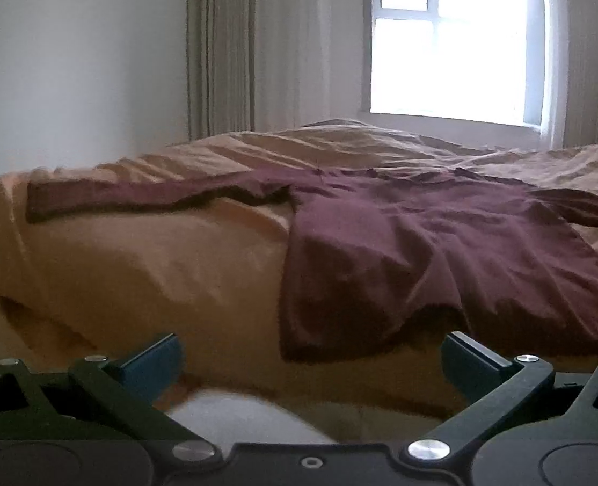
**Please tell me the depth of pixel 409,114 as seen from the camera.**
Its depth is about 2810 mm.

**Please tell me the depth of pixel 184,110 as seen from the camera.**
Its depth is about 2908 mm.

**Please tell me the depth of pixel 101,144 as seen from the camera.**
Its depth is about 2047 mm.

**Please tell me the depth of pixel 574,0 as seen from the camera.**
Its depth is about 2026 mm.

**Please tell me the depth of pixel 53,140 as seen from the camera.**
Its depth is about 1671 mm.

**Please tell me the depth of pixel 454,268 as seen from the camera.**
Its depth is about 336 mm.

